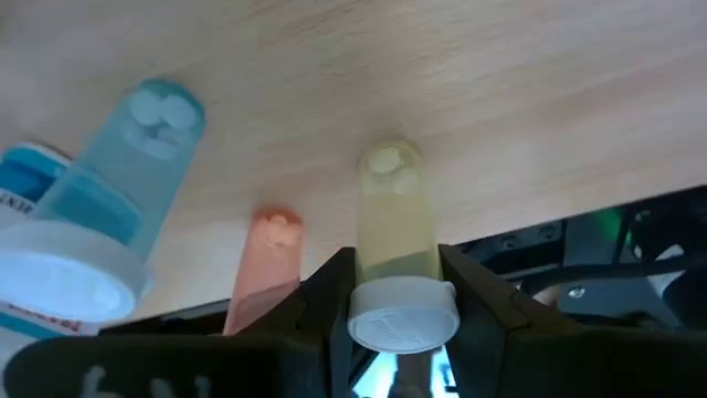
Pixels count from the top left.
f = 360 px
Work out how far the orange-pink bottle at column 265, row 265 is from the camera's viewpoint.
(A) 13.7 centimetres
(B) 5.8 centimetres
(C) 8.9 centimetres
(A)
What's the camera depth reading for the pale blue bottle at column 105, row 221?
(A) 8.0 centimetres
(B) 4.3 centimetres
(C) 2.3 centimetres
(A)
Is it the spot at pixel column 192, row 322 or the yellow-green bottle at column 393, row 239 that's farther from the camera?
(A) the yellow-green bottle at column 393, row 239
(B) the spot at pixel column 192, row 322
(B)
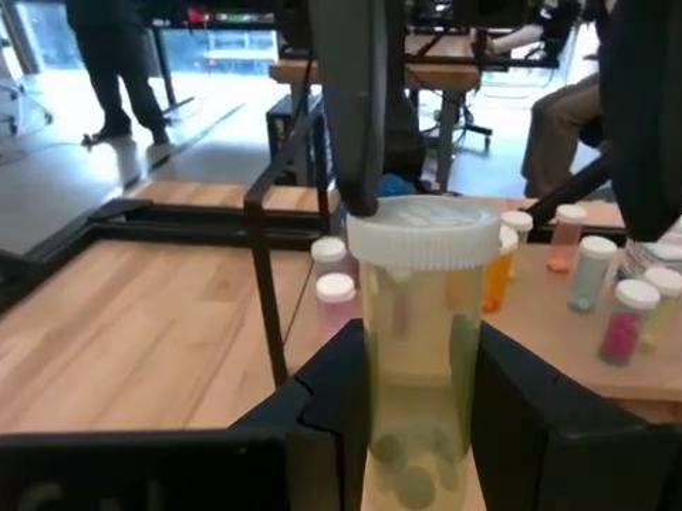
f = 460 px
Work out how far the yellow-green medicine bottle at column 415, row 354 is from the camera's viewpoint.
(A) 8.0 centimetres
(B) 4.9 centimetres
(A)
What's the camera depth reading for the spot at pixel column 164, row 419?
(A) 35.8 centimetres
(B) 63.6 centimetres
(A)
Is it the spot at pixel column 510, row 162 or the spot at pixel column 615, row 85 that's farther from the camera?
(A) the spot at pixel column 615, row 85
(B) the spot at pixel column 510, row 162
(B)
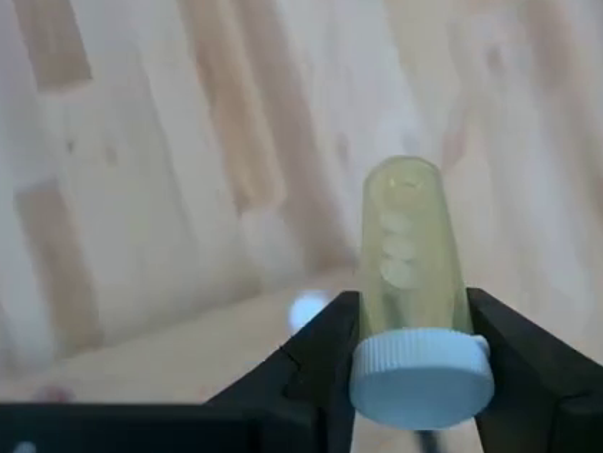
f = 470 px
Work out how far the yellow-green vial at column 407, row 265 is from the camera's viewpoint.
(A) 9.4 centimetres
(B) 6.4 centimetres
(A)
What's the camera depth reading for the spot at pixel column 556, row 95?
(A) 39.7 centimetres
(B) 58.5 centimetres
(C) 18.4 centimetres
(D) 27.0 centimetres
(A)
Is it the spot at pixel column 451, row 89 or the spot at pixel column 484, row 323 that's farther from the camera?
(A) the spot at pixel column 451, row 89
(B) the spot at pixel column 484, row 323
(A)
